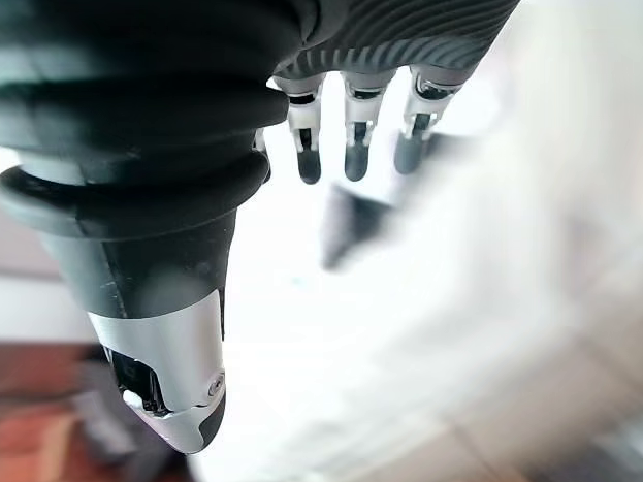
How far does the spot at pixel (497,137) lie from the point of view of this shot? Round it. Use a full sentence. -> Seen from the camera, the spot at pixel (497,137) lies at a depth of 0.26m.
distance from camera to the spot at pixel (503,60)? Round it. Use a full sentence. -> The spot at pixel (503,60) has a depth from the camera of 0.26m.
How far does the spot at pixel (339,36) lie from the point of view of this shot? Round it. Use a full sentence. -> The spot at pixel (339,36) sits 0.08m from the camera.
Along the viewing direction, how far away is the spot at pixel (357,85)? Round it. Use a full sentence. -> The spot at pixel (357,85) appears at a camera distance of 0.13m.
